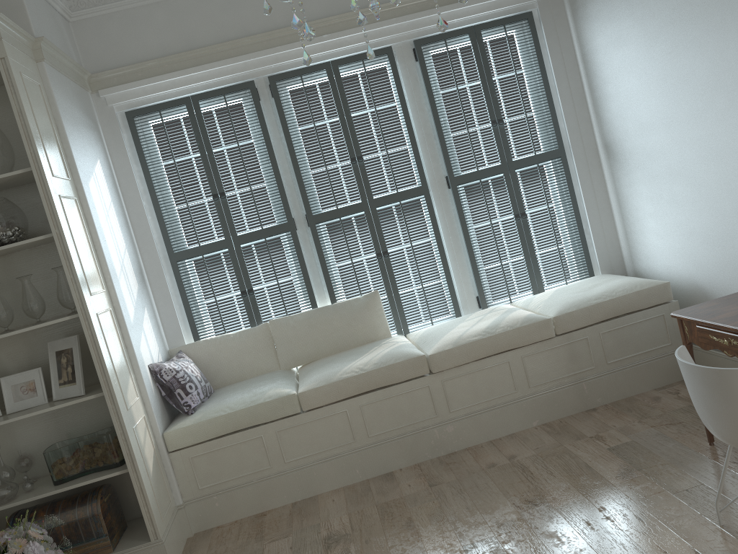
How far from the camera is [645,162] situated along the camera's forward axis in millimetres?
4016

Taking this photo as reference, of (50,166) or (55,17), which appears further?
(55,17)

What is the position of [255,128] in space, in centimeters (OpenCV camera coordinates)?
(-76, -99, 427)

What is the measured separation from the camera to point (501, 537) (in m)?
2.75

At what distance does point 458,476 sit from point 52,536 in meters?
2.08

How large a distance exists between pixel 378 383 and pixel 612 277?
1.78 metres

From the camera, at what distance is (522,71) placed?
4.53 m

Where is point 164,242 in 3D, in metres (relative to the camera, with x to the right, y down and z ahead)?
(-1.36, -0.23, 4.24)

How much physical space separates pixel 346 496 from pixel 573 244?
93.5 inches

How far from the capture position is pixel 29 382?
3.32 metres

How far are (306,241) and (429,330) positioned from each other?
1040 millimetres

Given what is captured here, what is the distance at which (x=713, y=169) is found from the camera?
11.2 feet

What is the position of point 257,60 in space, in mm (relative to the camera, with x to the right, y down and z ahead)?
(-740, -1440, 4249)

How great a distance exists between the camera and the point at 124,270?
3761 mm

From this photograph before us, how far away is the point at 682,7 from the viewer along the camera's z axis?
3296 millimetres

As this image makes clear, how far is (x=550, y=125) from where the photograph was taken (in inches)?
180

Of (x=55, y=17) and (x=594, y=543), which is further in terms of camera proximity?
(x=55, y=17)

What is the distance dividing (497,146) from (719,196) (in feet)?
4.95

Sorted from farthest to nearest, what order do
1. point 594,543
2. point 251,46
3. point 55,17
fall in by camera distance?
point 251,46 → point 55,17 → point 594,543

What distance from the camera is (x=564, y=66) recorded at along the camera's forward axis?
4.51m

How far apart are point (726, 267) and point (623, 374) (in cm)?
85

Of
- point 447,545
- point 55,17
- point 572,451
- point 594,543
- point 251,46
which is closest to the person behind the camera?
point 594,543
